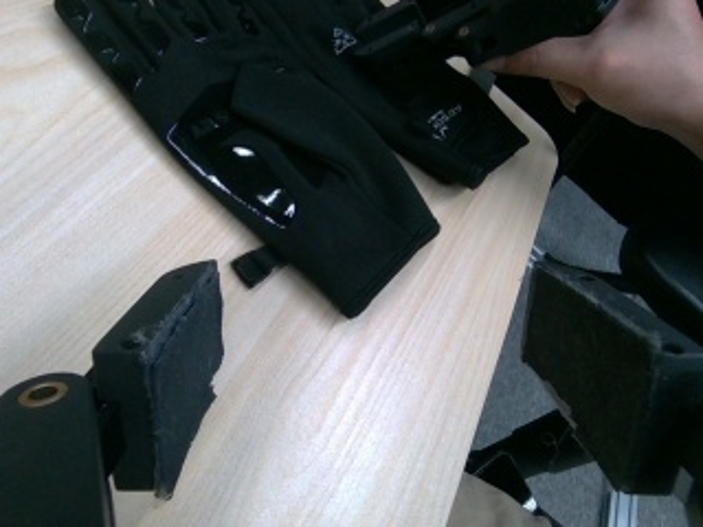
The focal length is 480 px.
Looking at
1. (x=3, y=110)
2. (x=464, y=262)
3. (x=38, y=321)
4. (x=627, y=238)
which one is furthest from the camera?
(x=627, y=238)

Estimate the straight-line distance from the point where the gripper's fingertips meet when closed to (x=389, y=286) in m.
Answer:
0.118

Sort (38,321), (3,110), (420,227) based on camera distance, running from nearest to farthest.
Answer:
1. (38,321)
2. (3,110)
3. (420,227)

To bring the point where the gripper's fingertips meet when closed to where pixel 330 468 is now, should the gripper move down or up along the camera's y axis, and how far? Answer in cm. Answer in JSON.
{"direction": "down", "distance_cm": 7.0}

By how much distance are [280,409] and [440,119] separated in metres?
0.193

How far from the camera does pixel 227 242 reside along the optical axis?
0.654 ft

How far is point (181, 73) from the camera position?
21.0 cm

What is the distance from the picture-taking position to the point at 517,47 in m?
0.232

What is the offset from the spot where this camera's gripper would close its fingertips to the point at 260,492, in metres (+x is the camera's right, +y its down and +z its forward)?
(-0.037, 0.072, 0.050)

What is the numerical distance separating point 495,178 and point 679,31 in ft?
0.379

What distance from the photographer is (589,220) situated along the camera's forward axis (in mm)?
1551

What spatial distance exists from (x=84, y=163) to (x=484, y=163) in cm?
21.4

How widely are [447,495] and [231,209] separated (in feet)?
0.490

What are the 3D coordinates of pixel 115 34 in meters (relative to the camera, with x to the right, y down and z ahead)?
(-0.103, -0.100, 0.203)

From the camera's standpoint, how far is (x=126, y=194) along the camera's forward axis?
0.187 metres

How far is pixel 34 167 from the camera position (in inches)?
6.82

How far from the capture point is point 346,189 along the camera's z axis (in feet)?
0.745

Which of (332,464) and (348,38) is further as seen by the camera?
(348,38)

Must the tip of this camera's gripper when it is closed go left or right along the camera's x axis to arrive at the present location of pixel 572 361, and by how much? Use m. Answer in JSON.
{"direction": "right", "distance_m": 0.035}

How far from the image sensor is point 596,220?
157.0cm

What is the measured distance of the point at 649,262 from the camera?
0.921 ft

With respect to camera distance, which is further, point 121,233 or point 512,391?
point 512,391

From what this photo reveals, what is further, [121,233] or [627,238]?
[627,238]

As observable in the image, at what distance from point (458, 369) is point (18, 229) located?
191mm

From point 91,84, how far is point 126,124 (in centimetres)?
2.3

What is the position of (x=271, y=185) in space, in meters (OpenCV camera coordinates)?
(-0.036, -0.034, 0.209)

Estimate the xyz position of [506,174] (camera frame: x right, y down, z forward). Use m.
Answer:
(0.102, -0.059, 0.319)
